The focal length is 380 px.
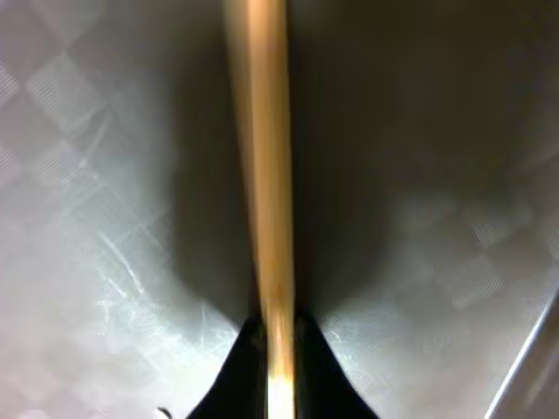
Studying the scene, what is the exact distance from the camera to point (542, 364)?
0.095 m

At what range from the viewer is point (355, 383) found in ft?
0.332

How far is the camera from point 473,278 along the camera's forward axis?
8.9 centimetres

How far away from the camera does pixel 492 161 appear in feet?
0.261

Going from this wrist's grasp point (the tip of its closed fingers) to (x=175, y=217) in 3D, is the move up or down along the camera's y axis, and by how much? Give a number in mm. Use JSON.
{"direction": "up", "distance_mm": 33}

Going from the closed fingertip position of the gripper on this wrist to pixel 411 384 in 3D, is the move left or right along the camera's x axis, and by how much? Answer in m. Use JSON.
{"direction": "right", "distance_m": 0.035}

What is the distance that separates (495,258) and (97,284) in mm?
95

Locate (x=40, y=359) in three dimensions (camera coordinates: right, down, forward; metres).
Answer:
(-0.064, 0.040, 0.101)

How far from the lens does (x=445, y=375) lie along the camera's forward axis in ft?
0.326

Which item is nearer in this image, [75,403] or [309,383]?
[309,383]

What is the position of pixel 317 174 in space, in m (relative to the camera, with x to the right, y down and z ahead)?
(0.008, -0.008, 0.082)

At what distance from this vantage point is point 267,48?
0.238ft

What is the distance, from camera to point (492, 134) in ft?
0.255

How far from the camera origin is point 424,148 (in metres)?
0.079

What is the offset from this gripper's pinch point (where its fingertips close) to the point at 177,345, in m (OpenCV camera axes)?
(-0.027, 0.001, 0.004)

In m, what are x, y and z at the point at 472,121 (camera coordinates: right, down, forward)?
(0.040, -0.018, 0.077)

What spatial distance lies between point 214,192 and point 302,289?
31 mm

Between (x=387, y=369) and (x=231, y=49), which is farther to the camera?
(x=387, y=369)

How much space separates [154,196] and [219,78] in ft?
0.097

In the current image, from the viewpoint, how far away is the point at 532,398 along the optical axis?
0.322ft

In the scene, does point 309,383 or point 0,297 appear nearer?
point 309,383

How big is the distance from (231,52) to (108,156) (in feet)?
0.112

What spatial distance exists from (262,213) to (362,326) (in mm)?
39

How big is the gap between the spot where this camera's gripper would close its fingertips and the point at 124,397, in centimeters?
4.8

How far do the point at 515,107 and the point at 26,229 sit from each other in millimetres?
111
